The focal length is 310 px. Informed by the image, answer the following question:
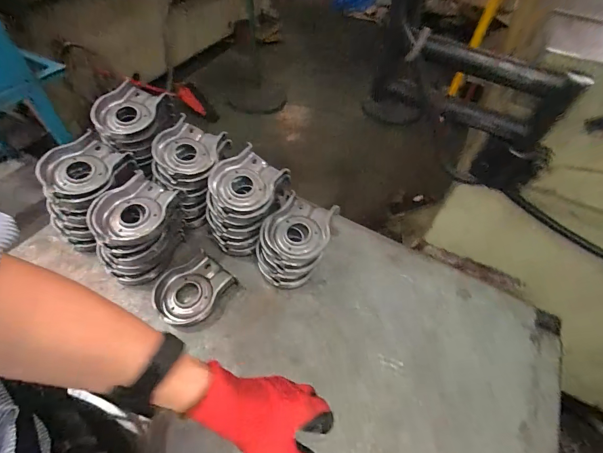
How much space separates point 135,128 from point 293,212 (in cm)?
32.3

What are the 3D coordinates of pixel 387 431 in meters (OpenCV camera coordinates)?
(0.117, 0.281, 0.426)

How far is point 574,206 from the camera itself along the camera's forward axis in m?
0.440

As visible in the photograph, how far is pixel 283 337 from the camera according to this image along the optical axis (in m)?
0.492

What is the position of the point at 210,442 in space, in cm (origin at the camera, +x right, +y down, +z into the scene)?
(-11.8, 28.1, 40.4)

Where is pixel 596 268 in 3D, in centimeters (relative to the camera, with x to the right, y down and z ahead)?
(48.9, 7.0, 51.5)

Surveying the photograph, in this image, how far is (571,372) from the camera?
27.66 inches

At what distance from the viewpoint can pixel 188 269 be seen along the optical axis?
54.5 centimetres

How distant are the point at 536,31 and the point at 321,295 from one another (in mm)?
480

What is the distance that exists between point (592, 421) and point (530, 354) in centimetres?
57.8

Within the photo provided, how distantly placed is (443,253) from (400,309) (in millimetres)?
188

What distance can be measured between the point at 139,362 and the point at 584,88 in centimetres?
49.5

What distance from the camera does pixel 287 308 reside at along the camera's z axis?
52.2cm

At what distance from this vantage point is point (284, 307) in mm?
523

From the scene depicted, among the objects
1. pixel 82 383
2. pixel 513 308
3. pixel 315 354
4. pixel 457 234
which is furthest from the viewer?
pixel 457 234

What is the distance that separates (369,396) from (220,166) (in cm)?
43.2

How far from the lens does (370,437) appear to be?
41.8 centimetres

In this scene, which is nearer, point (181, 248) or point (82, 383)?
point (82, 383)

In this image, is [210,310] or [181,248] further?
[181,248]

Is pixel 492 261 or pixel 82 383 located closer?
pixel 82 383

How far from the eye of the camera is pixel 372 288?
1.816 ft

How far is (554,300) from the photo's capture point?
1.941 ft

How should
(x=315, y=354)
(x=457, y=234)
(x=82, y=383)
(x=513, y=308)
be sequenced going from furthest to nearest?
(x=457, y=234) > (x=513, y=308) > (x=315, y=354) > (x=82, y=383)
